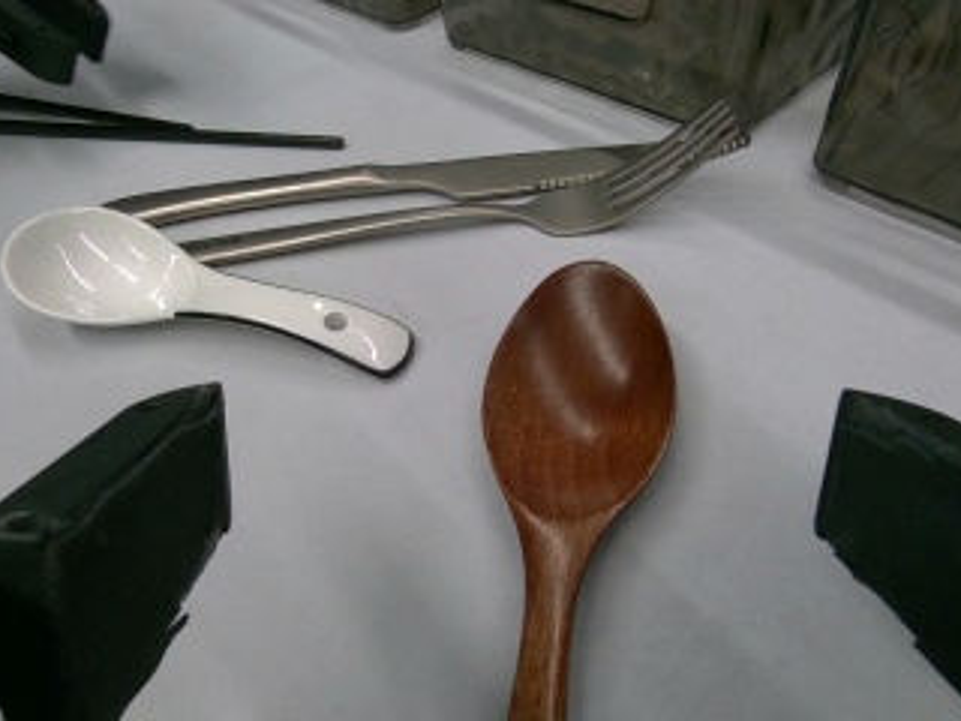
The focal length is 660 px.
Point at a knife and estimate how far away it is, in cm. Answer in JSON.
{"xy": [497, 175], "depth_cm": 21.5}
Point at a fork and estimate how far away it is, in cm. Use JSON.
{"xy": [587, 205], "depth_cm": 19.7}
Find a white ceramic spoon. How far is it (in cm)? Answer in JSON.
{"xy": [97, 271], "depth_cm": 19.9}
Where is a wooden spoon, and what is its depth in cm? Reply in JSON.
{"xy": [581, 389], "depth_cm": 14.4}
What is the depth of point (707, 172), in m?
0.204
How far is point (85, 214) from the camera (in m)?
0.207
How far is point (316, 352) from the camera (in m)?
0.180
